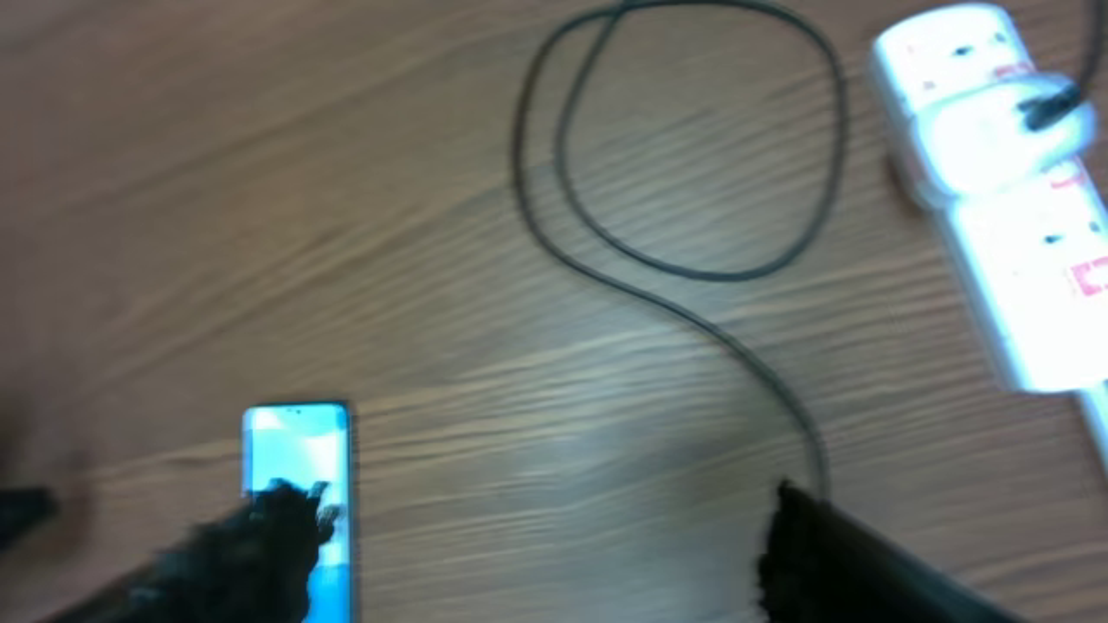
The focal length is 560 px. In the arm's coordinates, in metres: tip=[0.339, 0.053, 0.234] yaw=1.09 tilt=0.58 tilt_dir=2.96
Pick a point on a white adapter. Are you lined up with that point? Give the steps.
White adapter: at (998, 175)
Where the gripper would land: (627, 417)
Offset right in the picture ≈ 0.175 m
Offset up in the picture ≈ 0.117 m
Picture right, in the arm's axes = (cos(yaw), sin(yaw)) = (cos(1.09), sin(1.09)) = (0.462, 0.887)
Picture up, in the arm's axes = (-sin(yaw), cos(yaw)) = (-0.887, 0.462)
Move = offset right × picture right + offset up × picture up = 0.175 × (0.462, 0.887) + 0.117 × (-0.887, 0.462) = (-0.023, 0.209) m
New position = tip + move = (0.339, 0.053) + (-0.023, 0.209) = (0.316, 0.262) m
Distance to move = √((-0.023)² + 0.209²) = 0.210 m
Lined up (within 0.02 m)? 0.210 ≥ 0.02, so no
